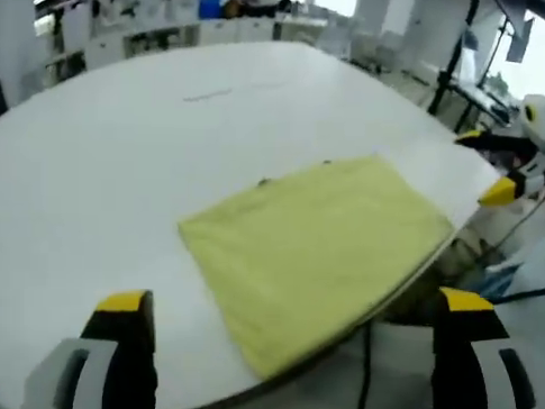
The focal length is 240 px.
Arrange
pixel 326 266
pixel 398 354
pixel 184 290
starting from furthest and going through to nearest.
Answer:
1. pixel 326 266
2. pixel 184 290
3. pixel 398 354

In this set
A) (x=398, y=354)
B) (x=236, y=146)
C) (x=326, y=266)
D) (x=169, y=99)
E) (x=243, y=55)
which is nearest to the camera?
(x=398, y=354)

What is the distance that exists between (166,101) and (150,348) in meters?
0.580

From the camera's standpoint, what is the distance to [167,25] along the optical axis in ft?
5.422

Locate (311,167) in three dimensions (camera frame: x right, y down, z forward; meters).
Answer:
(0.065, -0.060, 0.388)

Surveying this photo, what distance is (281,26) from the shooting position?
2734 millimetres

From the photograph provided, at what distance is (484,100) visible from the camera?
561 millimetres

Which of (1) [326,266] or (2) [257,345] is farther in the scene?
(1) [326,266]

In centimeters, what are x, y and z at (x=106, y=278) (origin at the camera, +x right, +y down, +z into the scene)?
(-20.3, 9.1, 22.8)

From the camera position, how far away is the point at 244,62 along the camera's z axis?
0.756 meters

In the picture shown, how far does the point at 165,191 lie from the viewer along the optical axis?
1.073 feet

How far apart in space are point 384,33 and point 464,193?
11.848ft

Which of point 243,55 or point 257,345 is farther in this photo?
point 243,55

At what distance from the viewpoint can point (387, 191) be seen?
368mm

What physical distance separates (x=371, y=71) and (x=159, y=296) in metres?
4.186

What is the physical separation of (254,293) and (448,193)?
414mm

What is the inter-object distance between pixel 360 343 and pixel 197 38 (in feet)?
8.646

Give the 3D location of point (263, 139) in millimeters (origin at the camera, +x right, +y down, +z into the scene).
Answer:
(-17, -119, 430)

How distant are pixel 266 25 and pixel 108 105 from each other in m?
2.245

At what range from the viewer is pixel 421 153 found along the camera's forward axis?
1.543 ft

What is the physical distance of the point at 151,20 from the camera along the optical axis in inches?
59.95

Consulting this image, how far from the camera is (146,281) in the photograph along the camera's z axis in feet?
0.778
